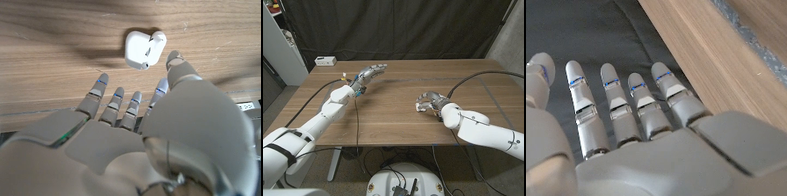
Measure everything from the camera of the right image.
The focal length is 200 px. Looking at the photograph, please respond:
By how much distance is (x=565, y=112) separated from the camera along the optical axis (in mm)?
551

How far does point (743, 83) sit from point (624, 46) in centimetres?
38.1

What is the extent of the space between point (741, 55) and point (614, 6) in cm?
50.8

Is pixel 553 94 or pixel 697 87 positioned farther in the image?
pixel 553 94

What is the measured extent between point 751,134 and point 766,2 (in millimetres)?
168

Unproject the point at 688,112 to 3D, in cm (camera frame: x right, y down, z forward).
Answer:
(1.6, 0.8, 12.0)

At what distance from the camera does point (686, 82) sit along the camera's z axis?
55.6 cm

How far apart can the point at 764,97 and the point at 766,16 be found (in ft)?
0.33

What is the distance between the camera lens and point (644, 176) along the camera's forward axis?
2.47 inches

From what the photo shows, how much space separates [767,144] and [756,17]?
0.18 m

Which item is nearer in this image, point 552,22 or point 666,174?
point 666,174

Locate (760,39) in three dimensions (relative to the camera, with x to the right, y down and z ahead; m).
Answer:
(0.098, -0.054, 0.239)

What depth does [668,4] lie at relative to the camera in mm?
422

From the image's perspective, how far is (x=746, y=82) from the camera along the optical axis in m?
0.31

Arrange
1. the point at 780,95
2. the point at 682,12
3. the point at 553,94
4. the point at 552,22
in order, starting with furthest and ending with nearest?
the point at 552,22 → the point at 553,94 → the point at 682,12 → the point at 780,95

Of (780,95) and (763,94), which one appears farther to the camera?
(763,94)

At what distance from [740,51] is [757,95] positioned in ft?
0.19

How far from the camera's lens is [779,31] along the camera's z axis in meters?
0.21

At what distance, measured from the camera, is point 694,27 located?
0.36 meters

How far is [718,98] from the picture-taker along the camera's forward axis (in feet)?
1.38

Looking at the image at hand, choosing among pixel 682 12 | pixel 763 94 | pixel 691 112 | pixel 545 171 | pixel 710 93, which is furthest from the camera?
pixel 710 93

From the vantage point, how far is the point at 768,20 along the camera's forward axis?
217 millimetres

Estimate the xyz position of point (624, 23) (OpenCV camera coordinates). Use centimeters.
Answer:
(-10.8, -22.4, 63.2)
